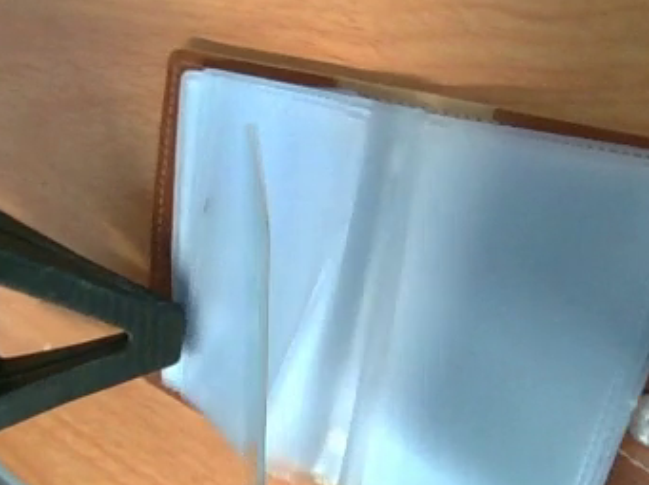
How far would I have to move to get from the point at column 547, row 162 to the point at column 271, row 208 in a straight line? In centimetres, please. Approximately 7.3 cm.
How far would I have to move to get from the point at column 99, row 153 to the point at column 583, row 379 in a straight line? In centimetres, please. Approximately 17.5 cm.
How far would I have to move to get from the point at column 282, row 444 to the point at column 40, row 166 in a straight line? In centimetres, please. Approximately 14.7 cm.
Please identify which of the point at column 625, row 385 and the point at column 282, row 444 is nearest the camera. The point at column 625, row 385 is closer to the camera.
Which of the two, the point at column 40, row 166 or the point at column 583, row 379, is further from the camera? The point at column 40, row 166 sits farther back.
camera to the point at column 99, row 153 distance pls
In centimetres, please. It's 24.8 cm away.
